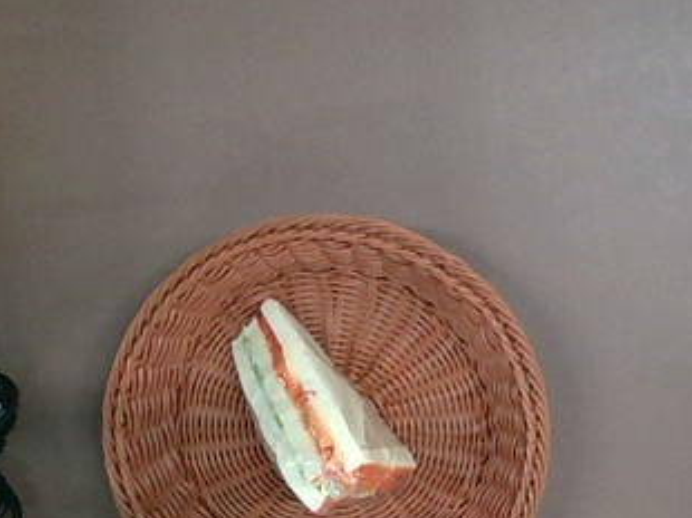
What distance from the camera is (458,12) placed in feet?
1.949

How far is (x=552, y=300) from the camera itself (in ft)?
1.963

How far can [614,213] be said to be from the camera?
0.592 m

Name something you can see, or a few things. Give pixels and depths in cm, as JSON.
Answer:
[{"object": "sandwich", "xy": [313, 407], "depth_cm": 51.7}]

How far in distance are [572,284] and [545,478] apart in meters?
0.142

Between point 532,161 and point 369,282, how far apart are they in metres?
0.138

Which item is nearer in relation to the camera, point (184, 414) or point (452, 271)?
point (452, 271)

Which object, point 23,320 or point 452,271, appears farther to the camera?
point 23,320

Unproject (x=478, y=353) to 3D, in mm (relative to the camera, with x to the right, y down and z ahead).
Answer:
(89, 64, 572)

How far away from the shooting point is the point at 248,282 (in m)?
0.594

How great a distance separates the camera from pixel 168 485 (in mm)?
601

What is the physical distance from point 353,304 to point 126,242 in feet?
0.541

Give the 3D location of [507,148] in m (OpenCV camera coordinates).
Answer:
(0.111, -0.074, 0.595)

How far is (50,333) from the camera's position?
62.9 cm

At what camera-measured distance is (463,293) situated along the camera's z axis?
1.807 ft

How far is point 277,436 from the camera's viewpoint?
0.522m

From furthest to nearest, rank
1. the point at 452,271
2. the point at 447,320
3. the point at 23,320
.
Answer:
the point at 23,320
the point at 447,320
the point at 452,271

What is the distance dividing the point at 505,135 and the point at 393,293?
0.132m
